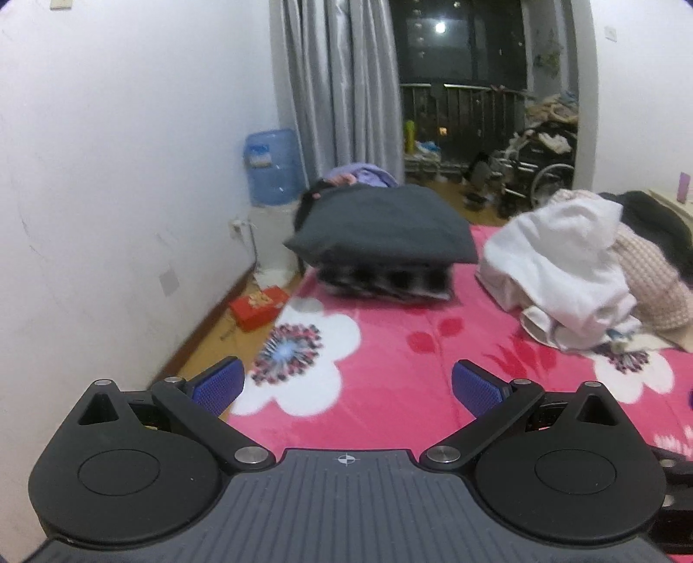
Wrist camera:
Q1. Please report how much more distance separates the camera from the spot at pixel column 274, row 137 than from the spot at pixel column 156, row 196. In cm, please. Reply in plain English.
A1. Roughly 43.3 cm.

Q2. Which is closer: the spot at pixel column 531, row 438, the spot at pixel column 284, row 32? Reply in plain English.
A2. The spot at pixel column 531, row 438 is nearer.

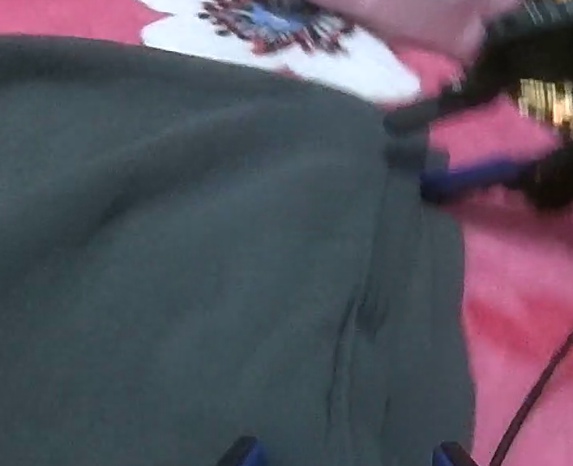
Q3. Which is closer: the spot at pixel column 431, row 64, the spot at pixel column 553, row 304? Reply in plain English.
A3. The spot at pixel column 553, row 304 is nearer.

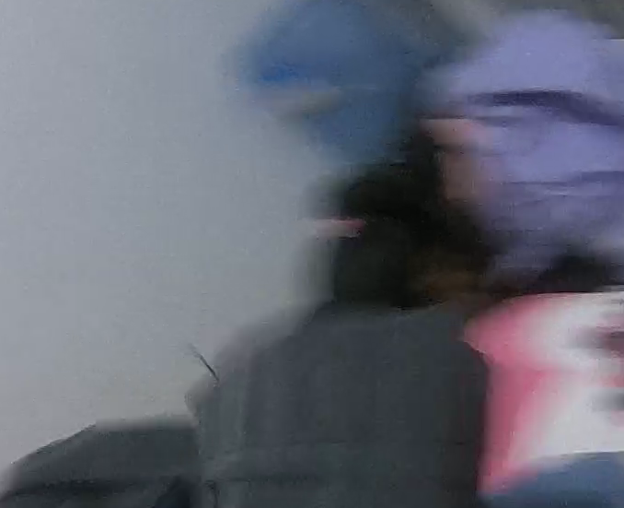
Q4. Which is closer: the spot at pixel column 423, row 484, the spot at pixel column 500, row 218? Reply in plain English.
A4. The spot at pixel column 423, row 484 is nearer.

